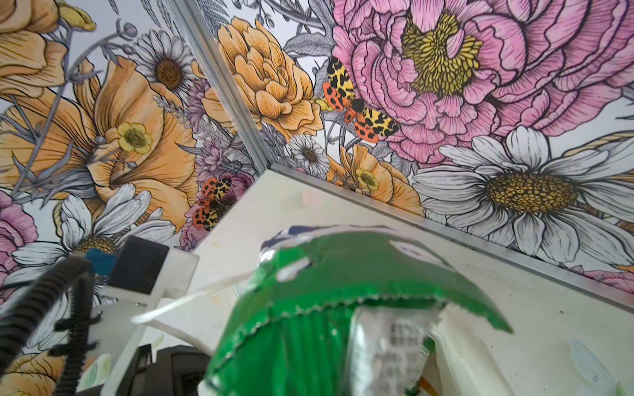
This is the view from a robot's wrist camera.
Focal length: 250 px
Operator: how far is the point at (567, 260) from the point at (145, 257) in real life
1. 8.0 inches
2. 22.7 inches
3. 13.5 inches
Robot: 2
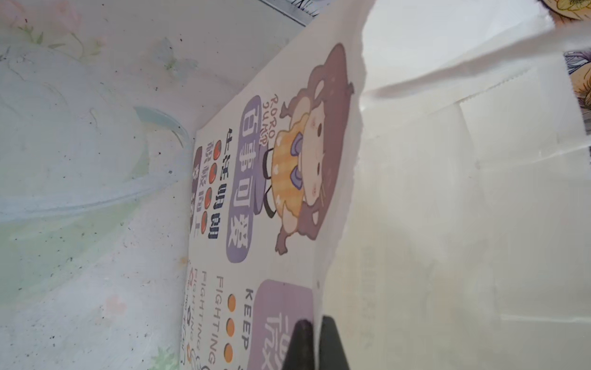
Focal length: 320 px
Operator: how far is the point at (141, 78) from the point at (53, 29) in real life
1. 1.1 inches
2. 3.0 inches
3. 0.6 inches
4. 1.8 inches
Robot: 2
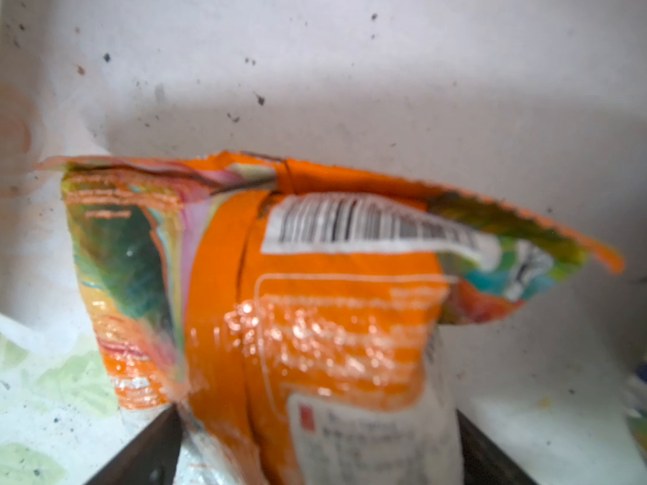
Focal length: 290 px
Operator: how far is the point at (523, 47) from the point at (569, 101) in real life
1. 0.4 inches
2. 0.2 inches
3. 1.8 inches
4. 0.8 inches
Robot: 4
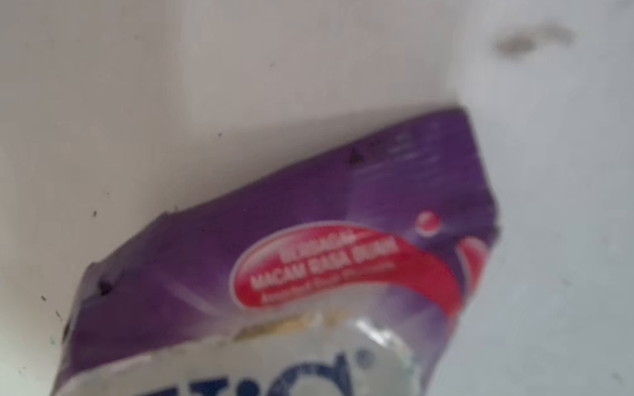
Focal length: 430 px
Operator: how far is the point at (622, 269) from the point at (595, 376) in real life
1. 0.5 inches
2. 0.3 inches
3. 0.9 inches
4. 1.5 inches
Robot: 3
